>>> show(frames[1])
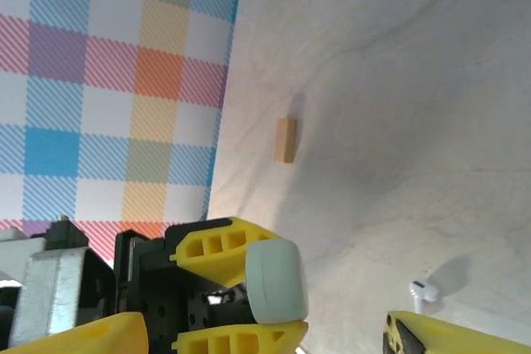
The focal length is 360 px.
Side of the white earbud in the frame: right.
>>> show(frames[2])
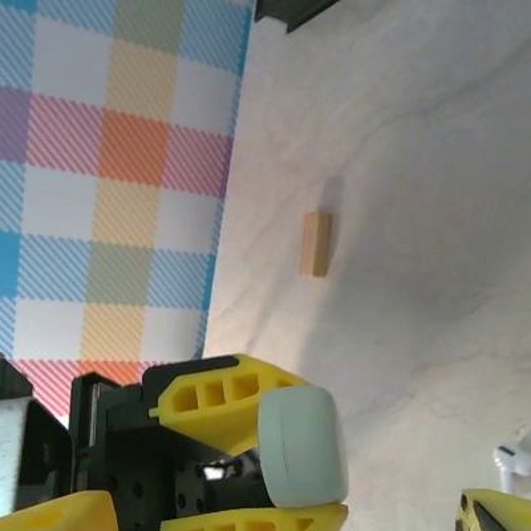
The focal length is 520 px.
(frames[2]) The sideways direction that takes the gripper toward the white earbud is right.
